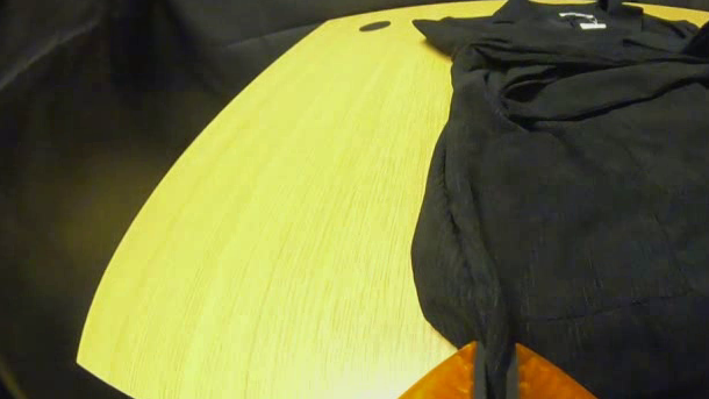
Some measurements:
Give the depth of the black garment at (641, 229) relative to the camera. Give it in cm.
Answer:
13.3 centimetres
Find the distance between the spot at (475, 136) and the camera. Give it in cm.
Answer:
21.6 centimetres
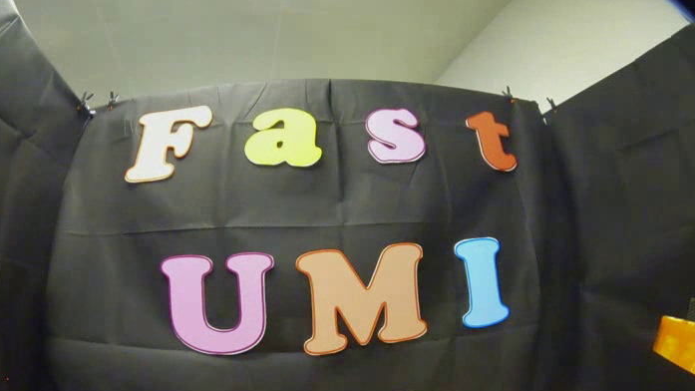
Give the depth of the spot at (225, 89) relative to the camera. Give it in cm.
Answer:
102.9 centimetres
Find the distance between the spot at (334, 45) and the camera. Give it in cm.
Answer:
205.5 centimetres
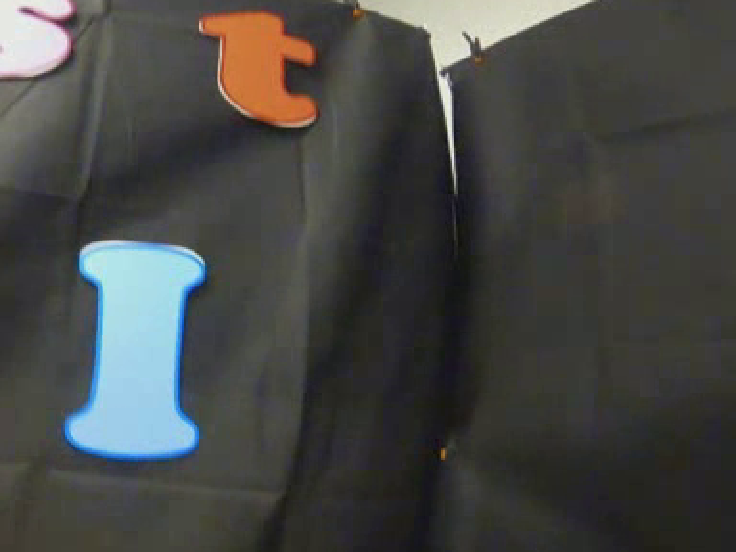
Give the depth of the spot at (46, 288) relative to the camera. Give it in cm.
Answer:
72.1 centimetres
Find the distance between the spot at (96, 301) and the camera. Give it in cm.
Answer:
74.8 centimetres
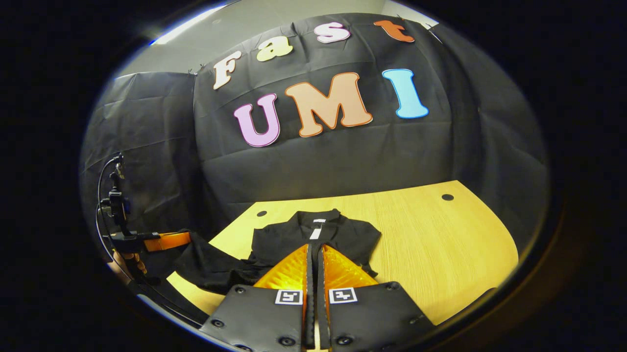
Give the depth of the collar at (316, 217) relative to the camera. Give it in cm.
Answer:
61.6 centimetres
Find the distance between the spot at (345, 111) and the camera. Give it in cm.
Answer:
65.6 centimetres
